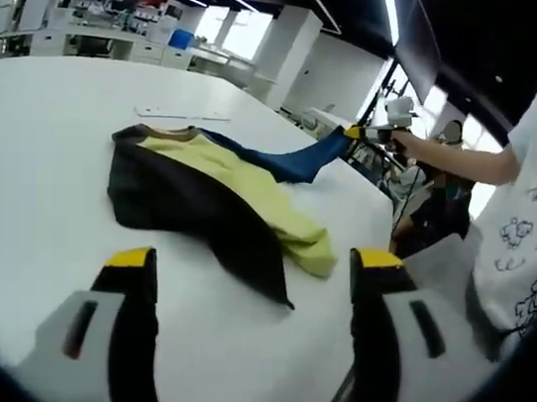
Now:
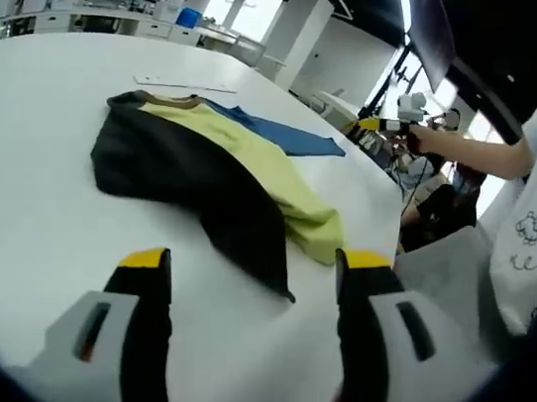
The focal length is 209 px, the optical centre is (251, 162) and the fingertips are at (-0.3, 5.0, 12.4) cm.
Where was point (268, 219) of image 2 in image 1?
[265, 242]
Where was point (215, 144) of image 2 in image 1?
[209, 176]
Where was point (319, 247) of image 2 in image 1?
[313, 263]
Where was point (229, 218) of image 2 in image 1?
[234, 243]
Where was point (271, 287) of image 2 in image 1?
[274, 298]
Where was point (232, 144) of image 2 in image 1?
[227, 173]
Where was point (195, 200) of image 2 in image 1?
[202, 228]
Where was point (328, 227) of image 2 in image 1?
[320, 245]
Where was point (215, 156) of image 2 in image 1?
[212, 187]
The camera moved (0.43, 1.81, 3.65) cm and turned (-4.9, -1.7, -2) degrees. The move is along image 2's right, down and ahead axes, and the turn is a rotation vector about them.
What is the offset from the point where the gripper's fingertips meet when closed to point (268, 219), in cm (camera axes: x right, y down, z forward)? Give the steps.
Same point in image 1: (265, 242)
Lens distortion: small
Corrected for the turn = (265, 242) rotated by (4.9, 1.7, 2) degrees = (268, 223)
Disparity in y = 223 - 219 = 4 px, too small to triangulate
Depth ~ 16.1 cm
Right of the camera = (x - centre x) * depth / focal length = (268 - 251) * 16.1 / 209 = 1.3 cm
Down from the camera = (y - centre y) * depth / focal length = (219 - 162) * 16.1 / 209 = 4.4 cm
From the fingertips = (right, down, depth) - fingertips = (1.3, 4.4, 16.1) - (-0.3, 5.0, 12.4) = (1.6, -0.6, 3.7) cm
If I closed now, would that point be between the fingertips? no
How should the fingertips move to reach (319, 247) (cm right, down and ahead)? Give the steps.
Same point in image 1: (313, 263)
Lens distortion: too large to triangulate
Depth ~ 21.8 cm
Right of the camera ~ 7.8 cm
Down from the camera ~ 9.7 cm
From the fingertips = (right, down, depth) - fingertips = (7.8, 9.7, 21.8) - (-0.3, 5.0, 12.4) = (8.1, 4.7, 9.4) cm
If I closed now, would that point be between the fingertips? no
